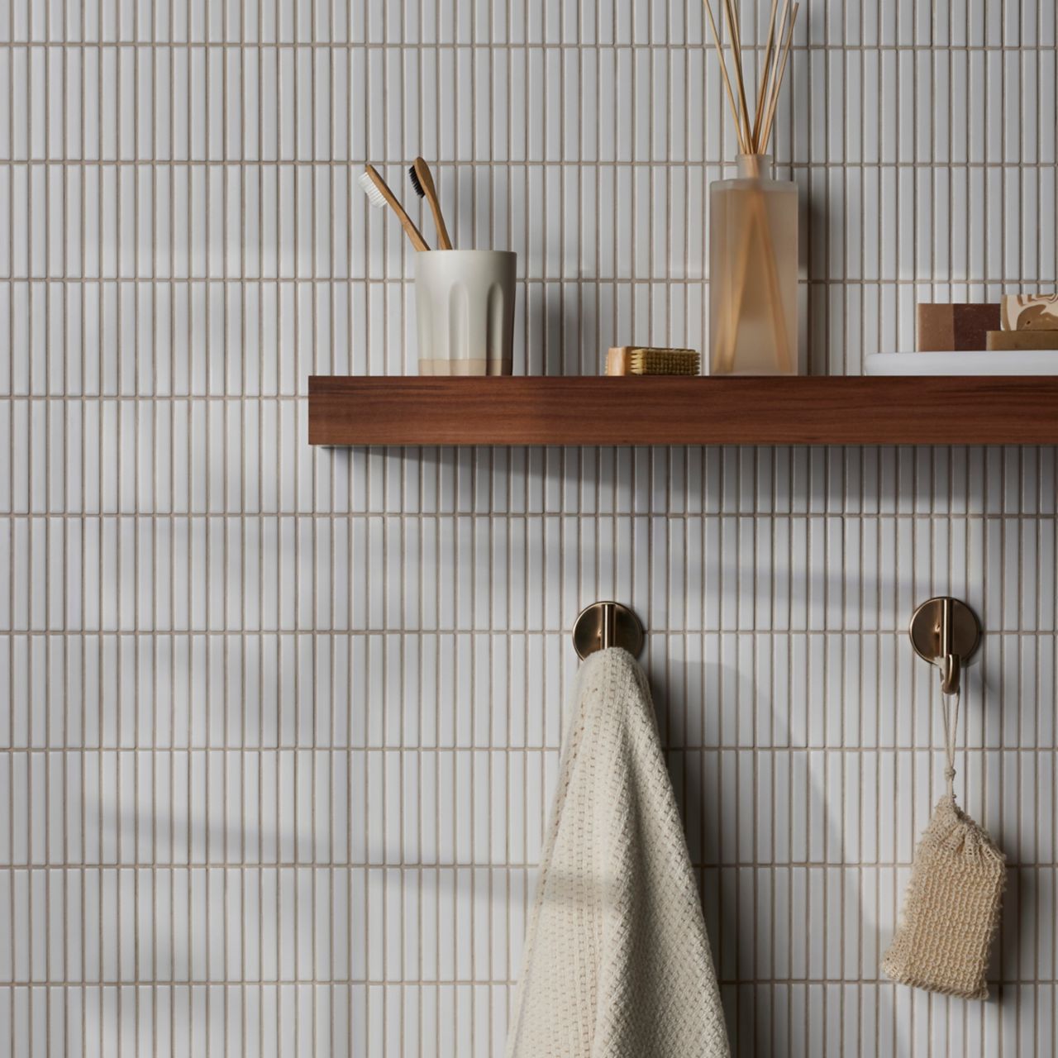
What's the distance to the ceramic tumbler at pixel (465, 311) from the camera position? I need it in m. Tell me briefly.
Depth: 1.34 m.
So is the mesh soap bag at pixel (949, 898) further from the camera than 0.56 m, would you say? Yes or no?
yes
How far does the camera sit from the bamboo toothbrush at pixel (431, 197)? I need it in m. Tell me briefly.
Maybe 1.37 m.
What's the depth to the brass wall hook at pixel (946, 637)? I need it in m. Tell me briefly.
Roughly 1.44 m.
